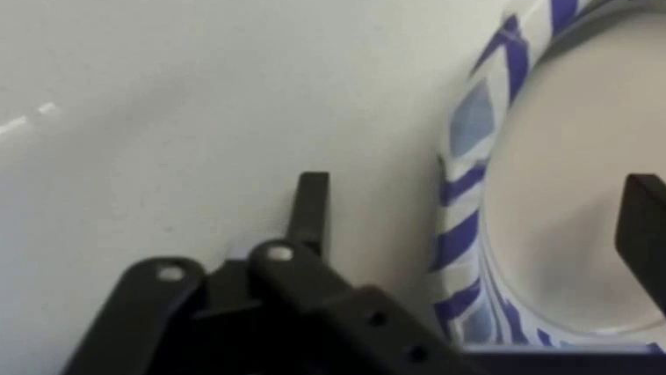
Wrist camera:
<question>Can you tell if the spot at (128,227) is more than 22 cm away from the camera?</question>
<answer>No</answer>
<question>What is the distance between the camera and the spot at (435,178)? Give it in cm. Leave out the unit.</question>
<answer>17.8</answer>
<question>Judging from the image, how far is the spot at (413,196) from the spot at (178,205)? Give it in cm. Leave out the unit.</question>
<answer>6.3</answer>
<question>What's the distance to the spot at (178,205) from the camera position? Give it in cm. Leave out the unit.</question>
<answer>16.4</answer>
<question>What's the depth of the spot at (126,156) in this frame? Give it in cm. Leave out the unit.</question>
<answer>15.7</answer>
<question>How far does the camera sit from the spot at (604,202)? Give it in cm. Leave out the unit.</question>
<answer>19.1</answer>
<question>Camera distance of the spot at (211,106)? Give it in cm. Leave out the unit.</question>
<answer>15.8</answer>
<question>Using depth, how far is the spot at (211,106) from the spot at (435,178)? Give it in cm. Leave out the unit.</question>
<answer>6.4</answer>
